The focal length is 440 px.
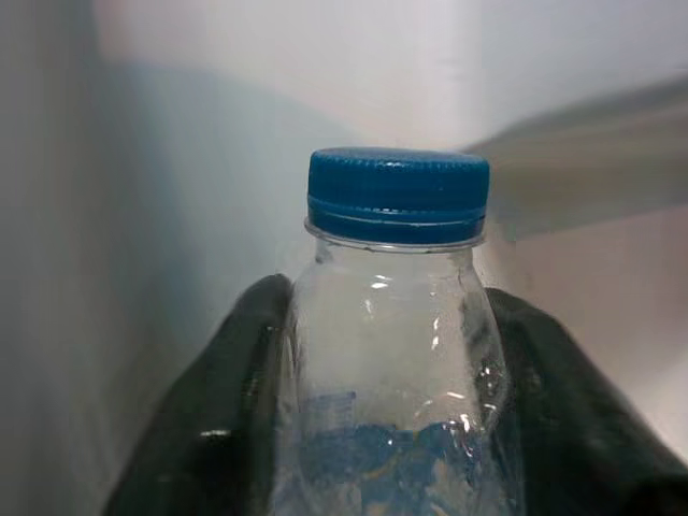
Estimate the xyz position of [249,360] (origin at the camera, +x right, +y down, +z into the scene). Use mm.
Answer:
(-15, 16, 69)

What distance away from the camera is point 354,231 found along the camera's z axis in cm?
7.3

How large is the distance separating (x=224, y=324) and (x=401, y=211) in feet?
0.126

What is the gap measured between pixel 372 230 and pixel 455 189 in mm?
15

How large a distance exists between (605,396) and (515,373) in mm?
14

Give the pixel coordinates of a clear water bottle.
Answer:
(392, 324)

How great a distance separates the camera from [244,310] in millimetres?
82

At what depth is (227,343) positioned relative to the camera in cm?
7.3

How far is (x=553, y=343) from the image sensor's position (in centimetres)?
7.2

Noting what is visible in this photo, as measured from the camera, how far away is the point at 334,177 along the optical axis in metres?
0.072

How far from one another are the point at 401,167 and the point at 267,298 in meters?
0.036

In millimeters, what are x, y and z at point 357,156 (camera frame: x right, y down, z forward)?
(2, -17, 72)

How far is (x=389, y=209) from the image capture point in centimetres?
6.9

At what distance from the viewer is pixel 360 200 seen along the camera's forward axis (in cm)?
7.0

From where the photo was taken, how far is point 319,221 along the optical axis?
0.077 meters
